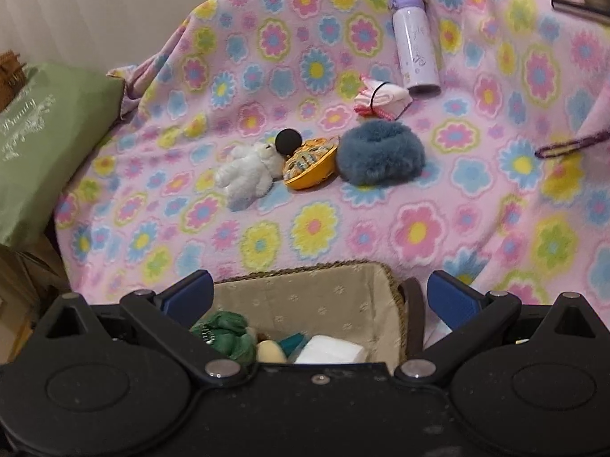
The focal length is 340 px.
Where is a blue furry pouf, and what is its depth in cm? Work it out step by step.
Pixel: (377, 152)
Endpoints: (336, 156), (423, 146)
Size in the image = √((423 - 336)² + (156 - 146)²) = 88 px
Real size ≈ 10.5 cm
Depth = focal length · real size / size in the image = 340 · 10.5 / 88 = 40.6 cm
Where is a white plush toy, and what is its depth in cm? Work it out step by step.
Pixel: (255, 166)
Endpoints: (230, 153), (267, 191)
Size in the image = √((267 - 230)² + (191 - 153)²) = 53 px
Real size ≈ 7.4 cm
Depth = focal length · real size / size in the image = 340 · 7.4 / 53 = 47.5 cm
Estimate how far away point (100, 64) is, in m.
0.66
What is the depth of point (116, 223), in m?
0.49
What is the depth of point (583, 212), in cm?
23.0
